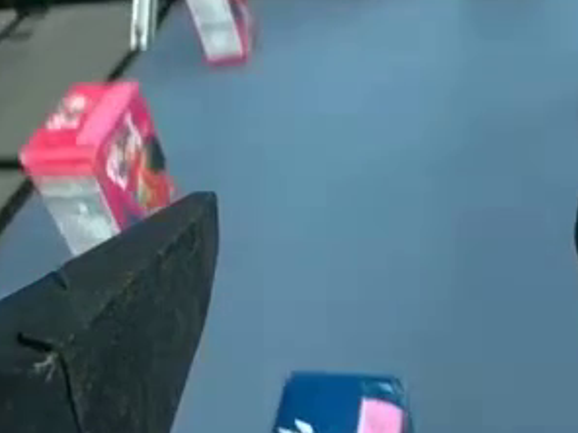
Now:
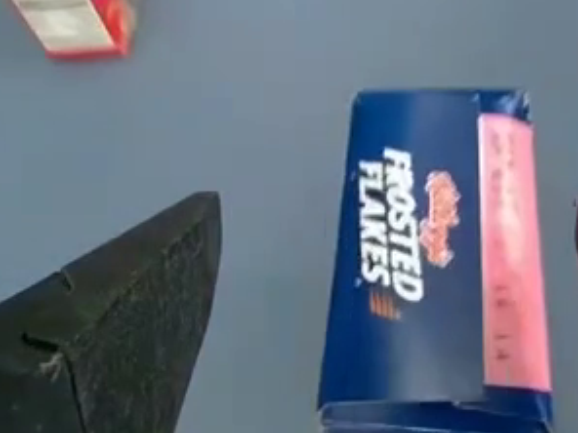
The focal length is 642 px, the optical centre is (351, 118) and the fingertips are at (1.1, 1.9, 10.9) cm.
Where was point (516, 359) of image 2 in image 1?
out of view
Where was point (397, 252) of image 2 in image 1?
out of view
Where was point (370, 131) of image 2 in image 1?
[290, 406]
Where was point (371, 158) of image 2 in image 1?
[287, 427]
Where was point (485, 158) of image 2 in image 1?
out of view
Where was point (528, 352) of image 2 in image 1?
out of view
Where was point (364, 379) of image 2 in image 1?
out of view
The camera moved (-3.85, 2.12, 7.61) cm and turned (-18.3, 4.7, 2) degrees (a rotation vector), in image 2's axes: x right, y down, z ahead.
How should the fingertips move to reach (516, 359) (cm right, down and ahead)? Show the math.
Same point in image 1: out of view, so can't triangulate
Estimated depth: about 11.2 cm
Right of the camera = (x - centre x) * depth / focal length = (516 - 351) * 11.2 / 642 = 2.9 cm
Down from the camera = (y - centre y) * depth / focal length = (359 - 118) * 11.2 / 642 = 4.2 cm
Offset = (right, down, depth) - fingertips = (2.9, 4.2, 11.2) - (1.1, 1.9, 10.9) = (1.8, 2.3, 0.3) cm
Would the fingertips close on that exact spot? no
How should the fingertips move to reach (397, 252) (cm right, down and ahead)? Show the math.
Same point in image 1: out of view, so can't triangulate
Estimated depth: about 12.3 cm
Right of the camera = (x - centre x) * depth / focal length = (397 - 351) * 12.3 / 642 = 0.9 cm
Down from the camera = (y - centre y) * depth / focal length = (252 - 118) * 12.3 / 642 = 2.6 cm
Offset = (right, down, depth) - fingertips = (0.9, 2.6, 12.3) - (1.1, 1.9, 10.9) = (-0.2, 0.7, 1.4) cm
Would the fingertips close on that exact spot? maybe
